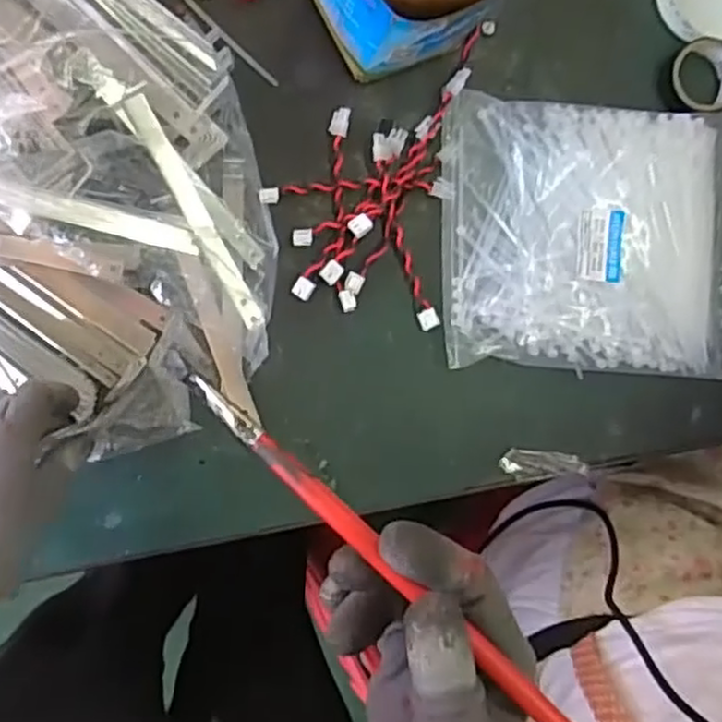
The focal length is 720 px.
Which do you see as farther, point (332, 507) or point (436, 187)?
point (436, 187)

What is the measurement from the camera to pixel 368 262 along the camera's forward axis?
0.54 meters

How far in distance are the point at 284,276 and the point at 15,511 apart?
0.24 metres

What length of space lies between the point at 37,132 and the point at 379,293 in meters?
0.26

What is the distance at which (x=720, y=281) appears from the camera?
0.60 m

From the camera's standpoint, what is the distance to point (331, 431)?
1.804 ft

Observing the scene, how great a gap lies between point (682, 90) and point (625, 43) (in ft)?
0.19

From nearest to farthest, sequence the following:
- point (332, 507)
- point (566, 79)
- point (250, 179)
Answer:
point (332, 507), point (250, 179), point (566, 79)

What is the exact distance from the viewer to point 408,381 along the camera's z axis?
1.841 ft

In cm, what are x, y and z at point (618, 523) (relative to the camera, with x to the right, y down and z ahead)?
(21.8, 13.7, 64.1)

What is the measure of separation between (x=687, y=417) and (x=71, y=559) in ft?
1.58

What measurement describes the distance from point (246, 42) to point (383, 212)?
16.5 centimetres

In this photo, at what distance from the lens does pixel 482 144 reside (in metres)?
0.55

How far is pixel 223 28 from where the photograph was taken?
1.709ft

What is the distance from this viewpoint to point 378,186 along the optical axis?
1.763 ft

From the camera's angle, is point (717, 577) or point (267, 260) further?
point (717, 577)

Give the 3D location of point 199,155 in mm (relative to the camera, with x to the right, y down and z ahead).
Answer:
(-116, -148, 507)

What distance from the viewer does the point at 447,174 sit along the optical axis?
54.8 centimetres

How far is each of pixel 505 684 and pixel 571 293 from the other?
34.3 centimetres

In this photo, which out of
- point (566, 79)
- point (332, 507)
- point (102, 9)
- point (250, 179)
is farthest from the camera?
point (566, 79)

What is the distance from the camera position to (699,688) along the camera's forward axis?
1.524 feet

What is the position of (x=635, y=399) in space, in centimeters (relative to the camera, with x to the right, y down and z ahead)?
(21.5, 2.9, 58.5)

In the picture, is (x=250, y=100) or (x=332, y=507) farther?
(x=250, y=100)
